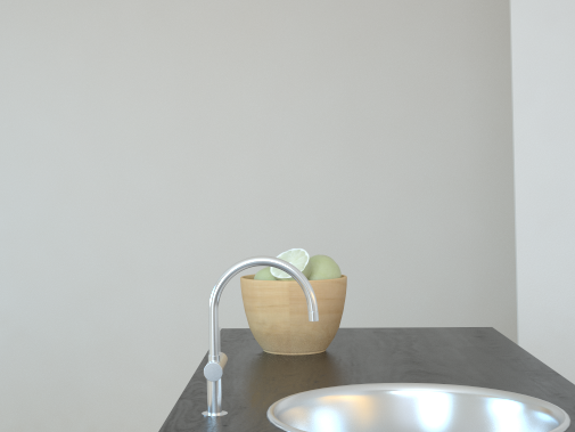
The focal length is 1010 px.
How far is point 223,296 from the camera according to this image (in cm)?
452

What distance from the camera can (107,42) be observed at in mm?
4505

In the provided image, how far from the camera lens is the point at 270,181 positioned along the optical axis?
4505mm

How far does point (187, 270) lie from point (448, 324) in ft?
3.86

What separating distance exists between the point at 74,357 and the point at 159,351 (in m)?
0.39

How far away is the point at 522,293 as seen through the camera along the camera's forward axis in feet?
10.3

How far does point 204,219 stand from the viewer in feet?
14.8

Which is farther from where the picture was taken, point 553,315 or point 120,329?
point 120,329

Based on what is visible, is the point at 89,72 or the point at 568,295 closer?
the point at 568,295

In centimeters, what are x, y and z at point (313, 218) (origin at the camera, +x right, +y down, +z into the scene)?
(12, 1, 451)

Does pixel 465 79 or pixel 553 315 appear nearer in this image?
pixel 553 315

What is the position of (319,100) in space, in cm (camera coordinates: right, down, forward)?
(14, -51, 450)

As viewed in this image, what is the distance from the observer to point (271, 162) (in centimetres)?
451

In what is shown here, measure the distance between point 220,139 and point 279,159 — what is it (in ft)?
0.92

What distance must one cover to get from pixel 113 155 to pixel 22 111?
1.53 ft

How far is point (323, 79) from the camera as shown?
177 inches

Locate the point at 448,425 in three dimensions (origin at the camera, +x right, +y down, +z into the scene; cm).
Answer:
(24, 31, 155)

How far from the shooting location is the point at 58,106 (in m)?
4.51

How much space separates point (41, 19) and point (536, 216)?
249cm

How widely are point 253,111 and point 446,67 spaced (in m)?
0.88

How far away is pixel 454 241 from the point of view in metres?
4.50
